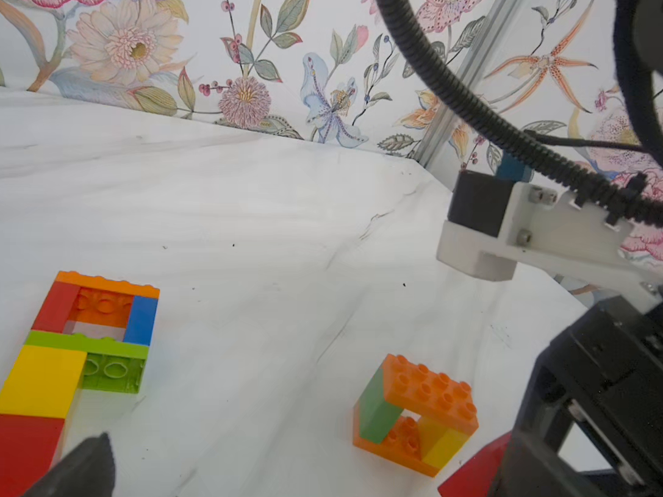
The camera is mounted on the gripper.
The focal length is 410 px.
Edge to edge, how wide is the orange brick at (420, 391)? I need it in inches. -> about 1.2 inches
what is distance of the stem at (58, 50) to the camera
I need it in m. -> about 0.517 meters
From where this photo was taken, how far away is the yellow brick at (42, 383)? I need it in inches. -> about 8.1 inches
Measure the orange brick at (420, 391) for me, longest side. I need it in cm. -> about 6.5 centimeters
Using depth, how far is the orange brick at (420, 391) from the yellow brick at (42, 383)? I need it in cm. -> about 21.3 centimeters
